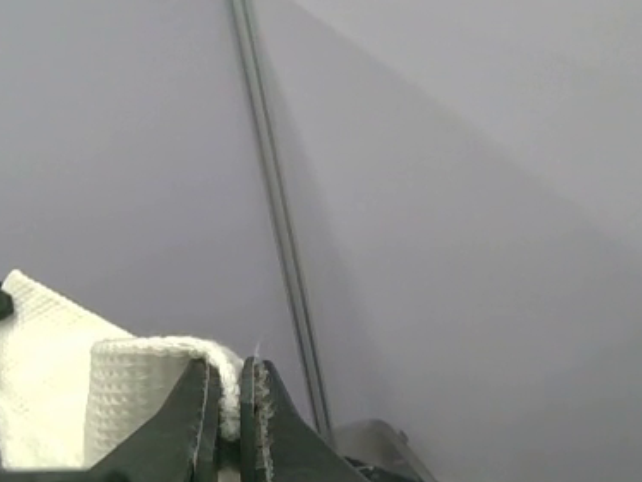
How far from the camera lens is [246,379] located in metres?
0.126

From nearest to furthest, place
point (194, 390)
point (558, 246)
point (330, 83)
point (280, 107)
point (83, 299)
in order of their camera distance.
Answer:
point (194, 390) → point (558, 246) → point (83, 299) → point (330, 83) → point (280, 107)

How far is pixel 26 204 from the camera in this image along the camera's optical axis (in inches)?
36.89

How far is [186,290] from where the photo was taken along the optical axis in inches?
43.31

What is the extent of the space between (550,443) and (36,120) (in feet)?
2.878

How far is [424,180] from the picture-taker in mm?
1015

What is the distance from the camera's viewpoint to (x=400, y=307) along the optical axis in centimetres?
111.1

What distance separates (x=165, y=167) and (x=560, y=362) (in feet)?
2.161

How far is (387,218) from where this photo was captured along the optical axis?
1.080 metres

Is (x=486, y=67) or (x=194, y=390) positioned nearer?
(x=194, y=390)

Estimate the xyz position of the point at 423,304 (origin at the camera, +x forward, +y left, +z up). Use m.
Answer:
(1.078, -0.158, -0.101)

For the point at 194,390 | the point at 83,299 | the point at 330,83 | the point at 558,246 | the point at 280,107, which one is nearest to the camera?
the point at 194,390

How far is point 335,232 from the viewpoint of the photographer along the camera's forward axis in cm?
116.4

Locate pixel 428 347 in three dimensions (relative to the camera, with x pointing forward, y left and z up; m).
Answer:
(1.094, -0.169, -0.172)

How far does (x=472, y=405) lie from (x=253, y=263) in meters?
0.438

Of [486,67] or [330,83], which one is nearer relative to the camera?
[486,67]

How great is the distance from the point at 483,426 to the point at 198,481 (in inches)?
41.03

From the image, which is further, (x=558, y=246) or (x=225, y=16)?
(x=225, y=16)

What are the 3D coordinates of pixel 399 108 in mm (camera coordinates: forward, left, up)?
(1016, -111, 191)

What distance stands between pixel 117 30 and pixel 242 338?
552 millimetres

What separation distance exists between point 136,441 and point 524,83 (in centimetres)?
86.6

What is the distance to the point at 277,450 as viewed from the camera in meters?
0.089

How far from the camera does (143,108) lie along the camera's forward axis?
3.490 ft
